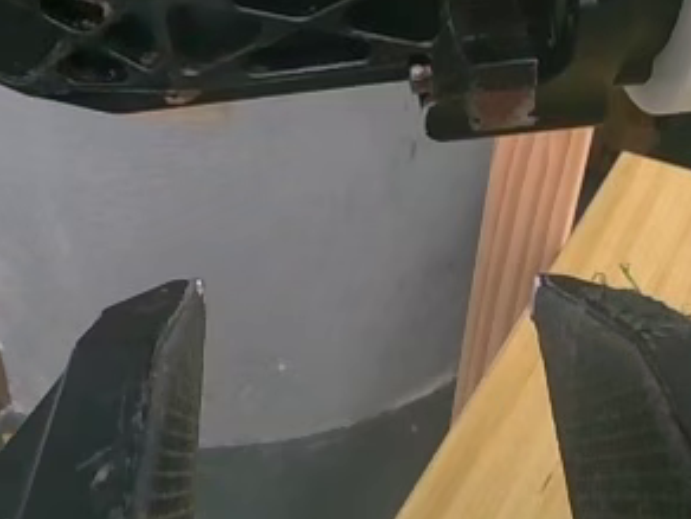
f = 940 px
[INFO] the surface at (24, 1) camera depth: 4.6 in.
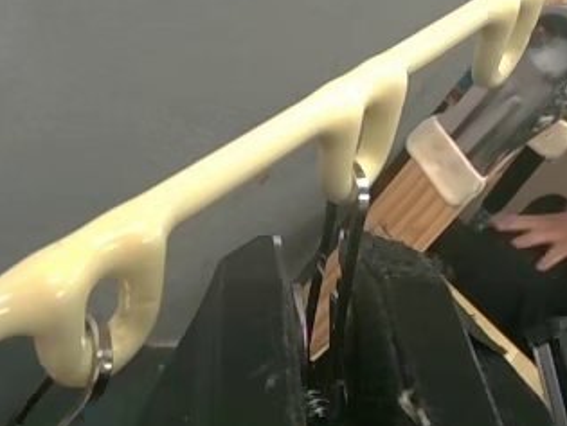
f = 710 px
[INFO] the surface at (252, 283) camera depth: 3.2 in.
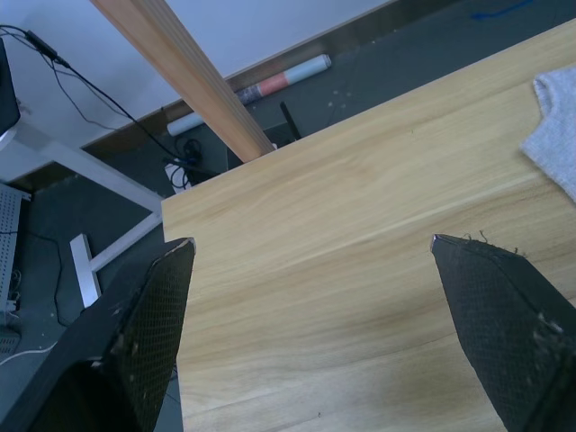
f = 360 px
[INFO] the surface at (375, 328) camera depth: 8.3 in.
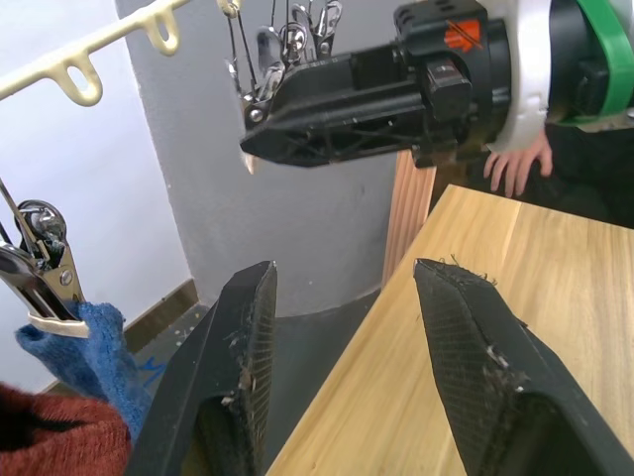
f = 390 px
[INFO] the surface at (474, 81) camera depth: 5.1 in.
